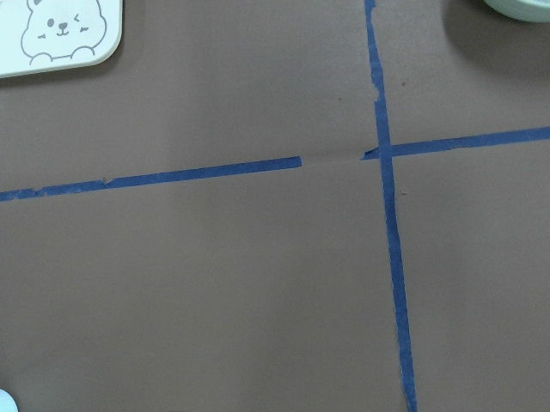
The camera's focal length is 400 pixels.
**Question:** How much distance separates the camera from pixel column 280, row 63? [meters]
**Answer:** 0.365 meters

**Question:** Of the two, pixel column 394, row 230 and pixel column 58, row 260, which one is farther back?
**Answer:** Pixel column 58, row 260

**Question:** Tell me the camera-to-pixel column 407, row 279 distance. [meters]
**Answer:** 0.324 meters

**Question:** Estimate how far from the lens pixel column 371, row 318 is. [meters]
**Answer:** 0.326 meters

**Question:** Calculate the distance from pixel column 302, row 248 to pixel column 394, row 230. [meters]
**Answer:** 0.078 meters

